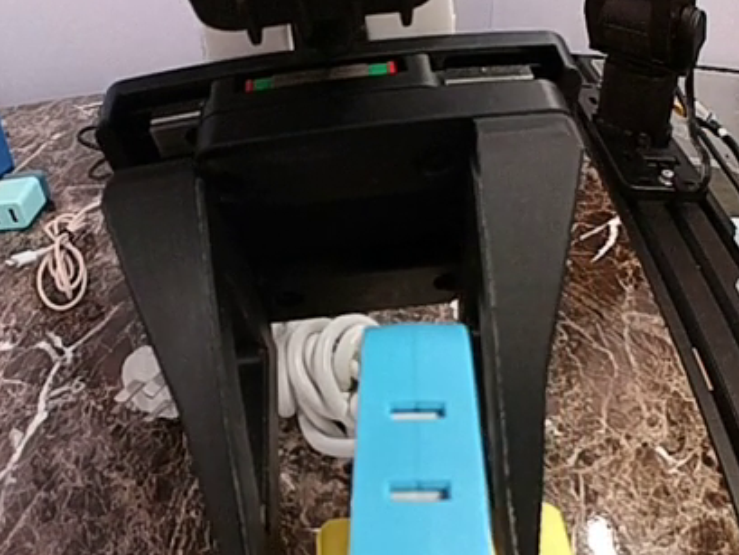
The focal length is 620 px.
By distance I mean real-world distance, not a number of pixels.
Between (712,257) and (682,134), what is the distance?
0.556 feet

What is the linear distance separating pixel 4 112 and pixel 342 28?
2.227 feet

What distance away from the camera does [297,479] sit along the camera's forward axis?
25.0 cm

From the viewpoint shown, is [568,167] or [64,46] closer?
[568,167]

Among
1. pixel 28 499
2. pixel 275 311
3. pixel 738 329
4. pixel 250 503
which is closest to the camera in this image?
pixel 250 503

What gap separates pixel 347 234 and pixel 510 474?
0.222 ft

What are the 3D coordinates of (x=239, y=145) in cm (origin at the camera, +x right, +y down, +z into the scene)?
(-2.4, -2.4, 11.0)

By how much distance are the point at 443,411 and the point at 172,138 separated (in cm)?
8.3

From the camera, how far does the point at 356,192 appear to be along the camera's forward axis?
0.12m

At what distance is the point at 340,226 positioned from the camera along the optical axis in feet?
0.45

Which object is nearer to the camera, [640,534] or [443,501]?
[443,501]

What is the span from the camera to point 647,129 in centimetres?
44.7

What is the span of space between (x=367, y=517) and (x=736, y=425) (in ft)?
0.86

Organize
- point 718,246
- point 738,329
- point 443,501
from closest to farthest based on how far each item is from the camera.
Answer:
point 443,501 < point 738,329 < point 718,246

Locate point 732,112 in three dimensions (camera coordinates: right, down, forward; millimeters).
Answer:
(358, -168, 530)

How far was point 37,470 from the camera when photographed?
256 millimetres

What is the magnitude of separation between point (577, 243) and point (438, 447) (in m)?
0.32

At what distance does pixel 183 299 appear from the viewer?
0.333ft

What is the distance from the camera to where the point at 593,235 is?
1.237ft

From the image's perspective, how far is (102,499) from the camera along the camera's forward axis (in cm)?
24.4

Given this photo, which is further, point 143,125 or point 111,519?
point 111,519

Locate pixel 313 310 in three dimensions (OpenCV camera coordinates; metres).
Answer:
(-0.014, 0.008, 0.157)

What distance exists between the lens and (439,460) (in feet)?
0.24
